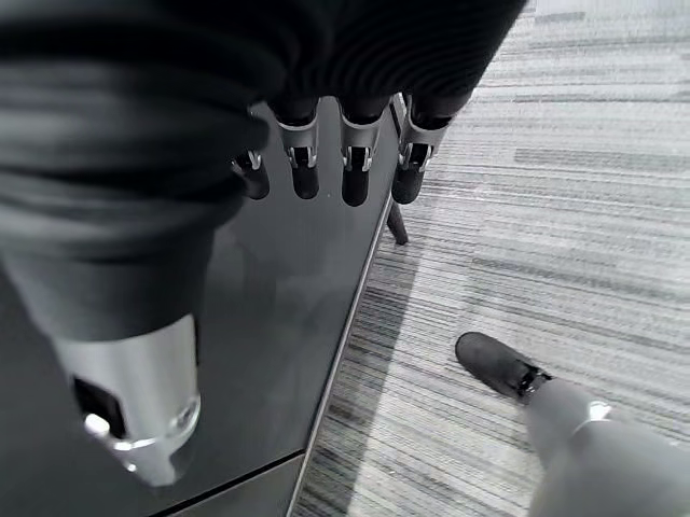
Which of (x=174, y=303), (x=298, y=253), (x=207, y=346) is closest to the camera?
(x=174, y=303)

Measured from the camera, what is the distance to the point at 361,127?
0.131m

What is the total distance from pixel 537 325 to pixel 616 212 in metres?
0.205

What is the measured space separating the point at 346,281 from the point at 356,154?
0.742 feet

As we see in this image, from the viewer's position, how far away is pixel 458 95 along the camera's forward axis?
3.56 inches

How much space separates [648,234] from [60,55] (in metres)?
0.656

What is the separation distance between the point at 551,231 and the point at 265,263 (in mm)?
495

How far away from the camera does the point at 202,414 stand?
0.720 ft

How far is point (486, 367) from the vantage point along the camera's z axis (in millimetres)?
488

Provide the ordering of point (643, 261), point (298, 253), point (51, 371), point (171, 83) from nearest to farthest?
point (171, 83) < point (51, 371) < point (298, 253) < point (643, 261)

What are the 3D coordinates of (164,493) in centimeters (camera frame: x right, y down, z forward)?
(-9.9, 13.2, 20.6)

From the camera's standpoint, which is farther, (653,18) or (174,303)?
(653,18)

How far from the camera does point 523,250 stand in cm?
54.5

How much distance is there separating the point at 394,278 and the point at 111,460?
20.26 inches

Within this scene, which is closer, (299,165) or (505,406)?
(299,165)

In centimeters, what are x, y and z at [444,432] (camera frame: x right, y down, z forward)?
(17.6, 23.9, 51.9)

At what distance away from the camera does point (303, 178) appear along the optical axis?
0.171 m

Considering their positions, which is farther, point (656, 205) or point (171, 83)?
point (656, 205)

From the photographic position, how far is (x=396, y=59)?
0.238 feet

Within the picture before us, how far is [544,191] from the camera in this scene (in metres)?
0.559

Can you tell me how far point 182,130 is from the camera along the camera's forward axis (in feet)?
0.175

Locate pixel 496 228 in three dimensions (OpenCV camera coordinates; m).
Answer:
(0.281, -0.077, 0.573)

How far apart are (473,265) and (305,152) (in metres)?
0.488
